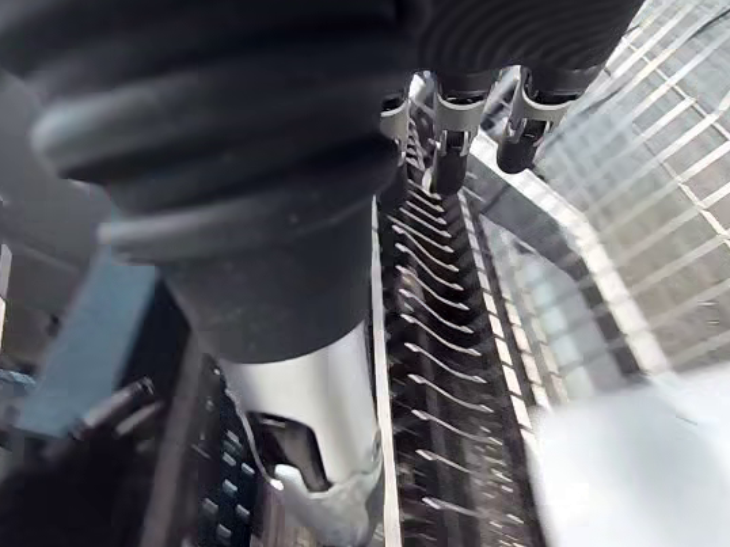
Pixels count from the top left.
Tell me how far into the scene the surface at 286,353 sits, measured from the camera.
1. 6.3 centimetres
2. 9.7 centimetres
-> 1
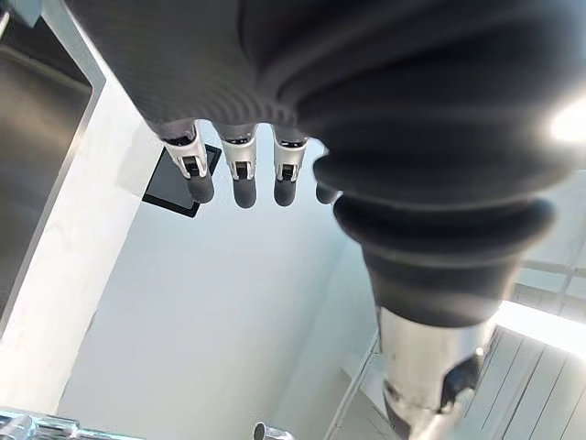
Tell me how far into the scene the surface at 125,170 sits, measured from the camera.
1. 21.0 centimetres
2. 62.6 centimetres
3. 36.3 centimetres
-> 2
